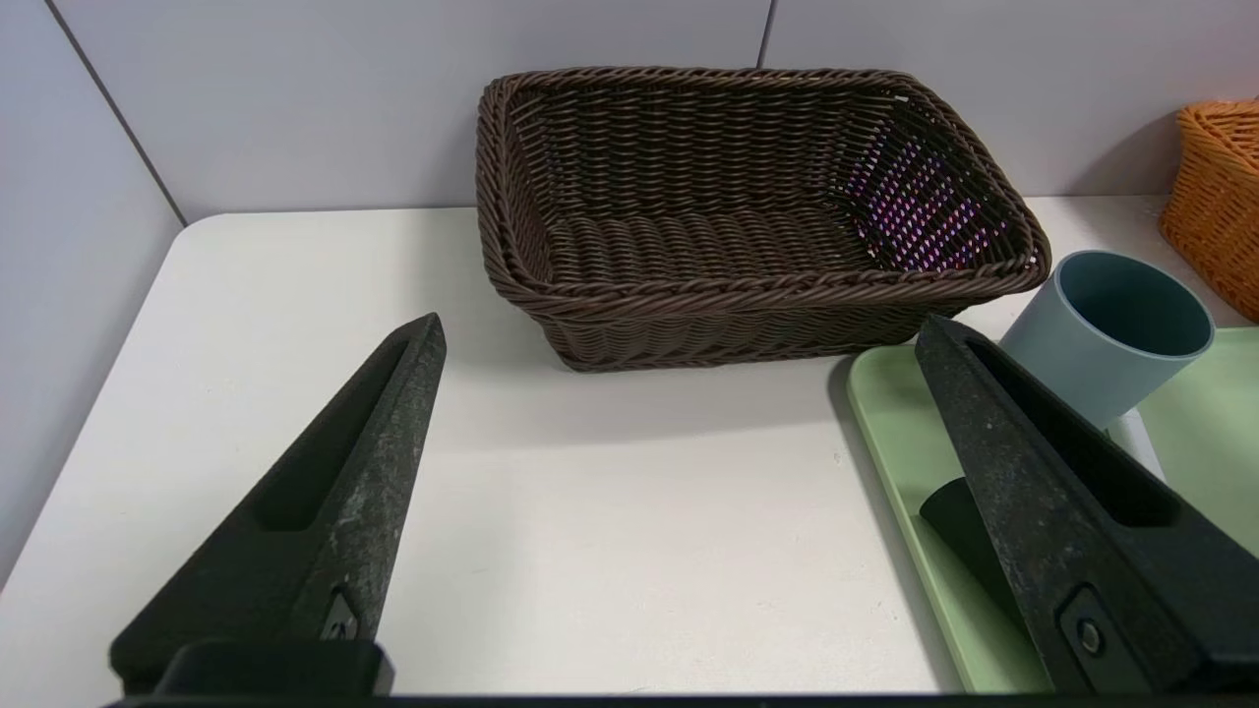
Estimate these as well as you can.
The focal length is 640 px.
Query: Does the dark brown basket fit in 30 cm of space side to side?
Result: yes
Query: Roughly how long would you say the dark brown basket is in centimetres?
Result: 29.7
